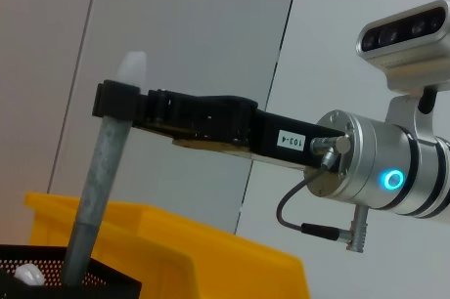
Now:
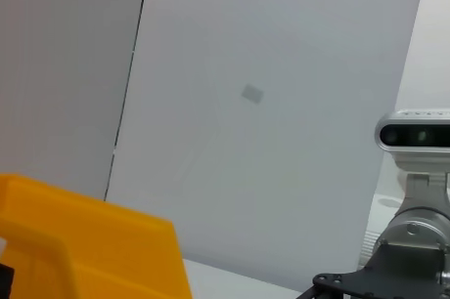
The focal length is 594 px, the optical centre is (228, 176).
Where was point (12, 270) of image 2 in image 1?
[139, 283]
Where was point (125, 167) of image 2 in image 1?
[255, 213]
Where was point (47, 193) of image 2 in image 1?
[178, 224]
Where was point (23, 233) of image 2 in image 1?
[153, 252]
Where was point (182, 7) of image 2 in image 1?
[320, 54]
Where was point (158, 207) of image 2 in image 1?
hidden
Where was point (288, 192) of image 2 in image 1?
[427, 247]
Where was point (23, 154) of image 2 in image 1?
[159, 191]
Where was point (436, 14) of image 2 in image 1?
out of view
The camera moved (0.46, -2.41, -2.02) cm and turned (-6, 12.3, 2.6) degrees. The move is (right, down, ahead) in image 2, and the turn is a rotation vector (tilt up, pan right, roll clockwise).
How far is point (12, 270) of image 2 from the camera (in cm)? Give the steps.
Match in image 1: (139, 283)
Lens distortion: small
With the camera's turn undone = (139, 283) rotated by (6, -12.3, -2.6) degrees = (8, 231)
Shift in y = 231 − 270 = -39 px
Pixels from centre = 231 − 176 = 55 px
Depth = (focal length × move down − pixels from centre × move ahead) ÷ shift = (594 × (-2.41) − 55 × (-2.02)) ÷ (-39) = (-1431.54 − (-111.1)) ÷ (-39) = -1320.44 ÷ (-39) = 33.9 cm
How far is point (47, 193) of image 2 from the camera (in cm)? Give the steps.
Match in image 1: (178, 224)
Lens distortion: small
With the camera's turn undone = (178, 224) rotated by (6, -12.3, -2.6) degrees = (46, 167)
Shift in y = 167 − 193 = -26 px
Pixels from centre = 167 − 176 = -9 px
Depth = (focal length × move down − pixels from centre × move ahead) ÷ shift = (594 × (-2.41) − (-9) × (-2.02)) ÷ (-26) = (-1431.54 − 18.18) ÷ (-26) = -1449.72 ÷ (-26) = 55.8 cm
